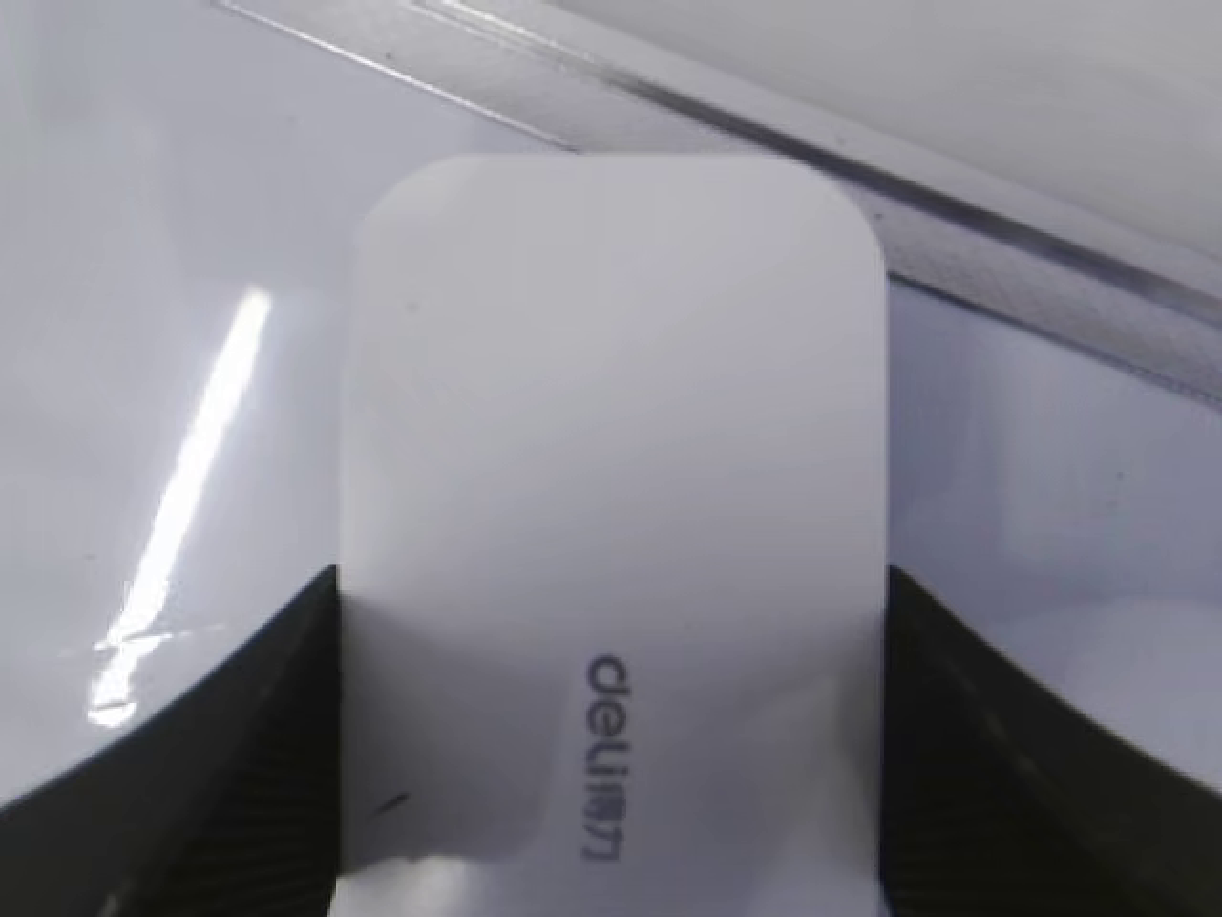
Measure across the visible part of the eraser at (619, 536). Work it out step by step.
True span ≈ 5.9 cm
Endpoints: (343, 532), (885, 541)
Apparent span = √((885 − 343)² + (541 − 532)²) = 542 px
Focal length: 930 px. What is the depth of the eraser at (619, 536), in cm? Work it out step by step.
Distance = focal length × true span ÷ apparent span = 930 × 5.9 ÷ 542 = 10.1 cm
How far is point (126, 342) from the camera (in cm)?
16.0
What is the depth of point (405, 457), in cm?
10.3
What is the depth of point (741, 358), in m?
0.103
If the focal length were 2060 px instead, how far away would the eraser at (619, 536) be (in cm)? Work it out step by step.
Distance = focal length × true span ÷ apparent span = 2060 × 5.9 ÷ 542 = 22.4 cm
